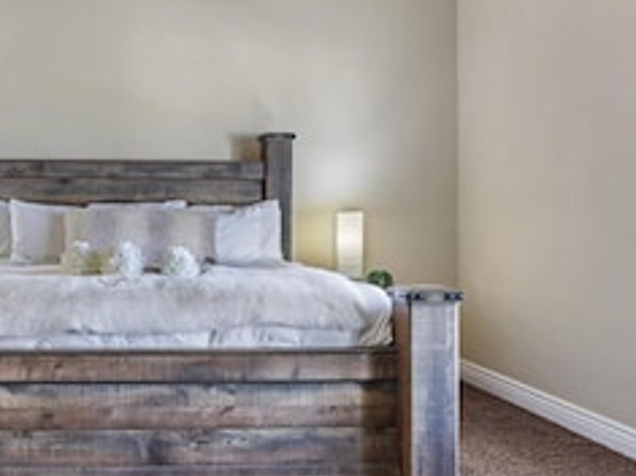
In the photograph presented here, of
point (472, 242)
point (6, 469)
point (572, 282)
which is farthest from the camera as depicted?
point (472, 242)

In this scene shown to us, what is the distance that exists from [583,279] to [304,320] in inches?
79.5

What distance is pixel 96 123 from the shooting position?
508 centimetres

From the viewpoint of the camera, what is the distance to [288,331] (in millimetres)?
2842

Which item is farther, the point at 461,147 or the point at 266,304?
the point at 461,147

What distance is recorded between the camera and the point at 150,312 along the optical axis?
2730 millimetres

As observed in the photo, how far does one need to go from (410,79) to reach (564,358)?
2148mm

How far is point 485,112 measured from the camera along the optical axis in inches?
210

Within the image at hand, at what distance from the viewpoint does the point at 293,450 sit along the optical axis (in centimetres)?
276

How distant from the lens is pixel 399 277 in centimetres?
567

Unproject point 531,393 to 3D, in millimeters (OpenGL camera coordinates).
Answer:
(1138, -876, -4811)

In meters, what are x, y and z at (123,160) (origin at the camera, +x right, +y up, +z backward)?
(-1.28, 0.51, -5.05)

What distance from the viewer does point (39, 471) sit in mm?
2535

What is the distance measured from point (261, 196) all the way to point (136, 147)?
885 millimetres

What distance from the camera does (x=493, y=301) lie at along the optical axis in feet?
17.2

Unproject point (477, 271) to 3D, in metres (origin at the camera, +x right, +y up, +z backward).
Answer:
(0.97, -0.22, -5.48)

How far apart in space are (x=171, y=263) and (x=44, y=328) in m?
1.01

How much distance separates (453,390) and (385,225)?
289 cm

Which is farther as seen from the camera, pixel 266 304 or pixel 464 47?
pixel 464 47

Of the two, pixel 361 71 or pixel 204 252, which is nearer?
pixel 204 252

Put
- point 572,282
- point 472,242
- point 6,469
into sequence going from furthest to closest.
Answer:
1. point 472,242
2. point 572,282
3. point 6,469

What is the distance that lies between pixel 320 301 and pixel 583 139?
2055 millimetres

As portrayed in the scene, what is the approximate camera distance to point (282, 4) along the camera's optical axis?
17.8 feet
